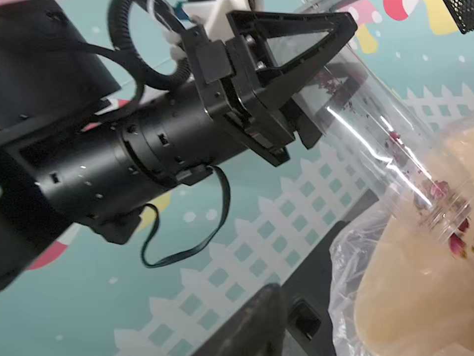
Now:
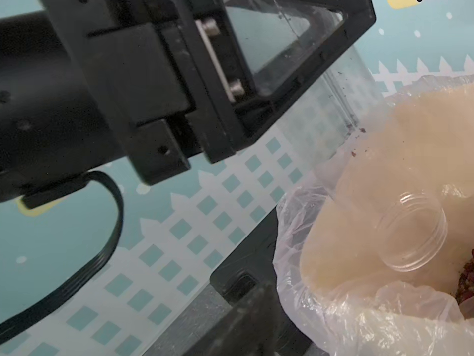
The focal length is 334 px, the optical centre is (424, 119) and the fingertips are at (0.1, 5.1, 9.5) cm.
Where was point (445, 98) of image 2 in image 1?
out of view
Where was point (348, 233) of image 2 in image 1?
[399, 281]
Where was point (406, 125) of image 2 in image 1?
[453, 162]
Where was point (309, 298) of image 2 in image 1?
out of view
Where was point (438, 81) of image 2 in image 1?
out of view
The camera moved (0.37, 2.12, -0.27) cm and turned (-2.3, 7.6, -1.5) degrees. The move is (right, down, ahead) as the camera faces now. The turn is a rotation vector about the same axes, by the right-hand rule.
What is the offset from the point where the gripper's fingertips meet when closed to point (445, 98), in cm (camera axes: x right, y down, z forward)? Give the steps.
Match in image 1: out of view, so can't triangulate
Depth: about 33.3 cm
Right of the camera: about 2.1 cm
Down from the camera: about -1.9 cm
From the fingertips = (right, down, depth) - fingertips = (2.1, -1.9, 33.3) - (0.1, 5.1, 9.5) = (2.0, -7.0, 23.8) cm
Between the fingers? no
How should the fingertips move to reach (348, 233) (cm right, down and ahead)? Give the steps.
Match in image 1: (399, 281)
Lens distortion: small, but non-square pixels can throw off triangulation
Depth: about 24.7 cm
Right of the camera: about -5.7 cm
Down from the camera: about 7.8 cm
From the fingertips = (right, down, depth) - fingertips = (-5.7, 7.8, 24.7) - (0.1, 5.1, 9.5) = (-5.8, 2.7, 15.2) cm
Between the fingers? no
